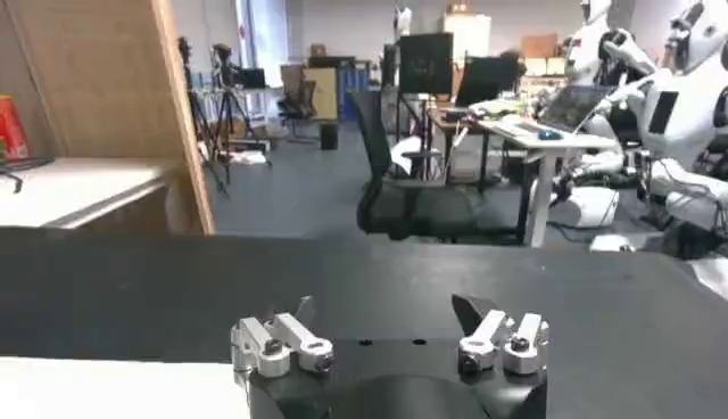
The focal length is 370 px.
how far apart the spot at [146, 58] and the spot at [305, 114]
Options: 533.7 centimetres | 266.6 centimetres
533.7 centimetres

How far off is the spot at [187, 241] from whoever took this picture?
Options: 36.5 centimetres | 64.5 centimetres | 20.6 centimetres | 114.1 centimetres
64.5 centimetres

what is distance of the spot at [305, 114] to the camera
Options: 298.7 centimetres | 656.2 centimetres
656.2 centimetres

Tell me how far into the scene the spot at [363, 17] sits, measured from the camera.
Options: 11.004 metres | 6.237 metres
6.237 metres

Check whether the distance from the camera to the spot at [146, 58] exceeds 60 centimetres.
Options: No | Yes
Yes

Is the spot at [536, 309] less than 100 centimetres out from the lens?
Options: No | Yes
Yes

